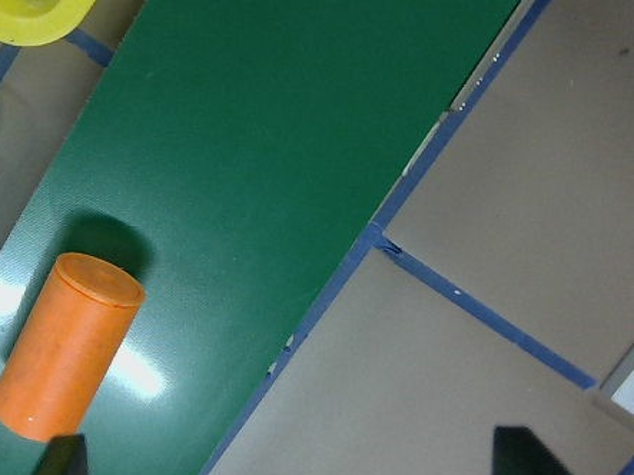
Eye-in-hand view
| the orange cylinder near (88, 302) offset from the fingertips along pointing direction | 14.7 centimeters |
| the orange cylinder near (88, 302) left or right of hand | left |
